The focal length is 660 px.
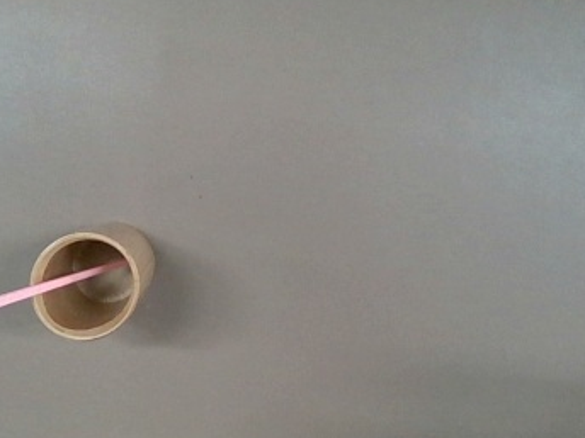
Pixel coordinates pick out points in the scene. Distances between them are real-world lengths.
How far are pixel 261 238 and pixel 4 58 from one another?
0.282m

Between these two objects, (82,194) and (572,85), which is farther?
(572,85)

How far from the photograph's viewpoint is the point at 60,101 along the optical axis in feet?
1.902

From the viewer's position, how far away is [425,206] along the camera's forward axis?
0.622 meters

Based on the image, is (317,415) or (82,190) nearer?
(82,190)

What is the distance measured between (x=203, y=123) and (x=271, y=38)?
9.6 cm

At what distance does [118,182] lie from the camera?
0.590 metres

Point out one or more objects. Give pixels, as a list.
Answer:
- tan cup (85, 286)

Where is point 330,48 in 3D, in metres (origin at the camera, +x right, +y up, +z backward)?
(0.032, 0.152, -0.603)

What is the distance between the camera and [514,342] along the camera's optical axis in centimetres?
64.1

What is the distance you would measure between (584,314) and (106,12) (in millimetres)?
522

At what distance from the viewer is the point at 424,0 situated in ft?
1.997

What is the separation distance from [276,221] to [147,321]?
15.3 cm

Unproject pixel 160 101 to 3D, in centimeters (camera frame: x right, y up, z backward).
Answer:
(-11.9, 10.6, -58.9)

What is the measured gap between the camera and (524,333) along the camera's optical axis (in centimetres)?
64.1

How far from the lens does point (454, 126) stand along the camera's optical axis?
0.620 metres

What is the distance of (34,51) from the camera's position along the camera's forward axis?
1.884 ft
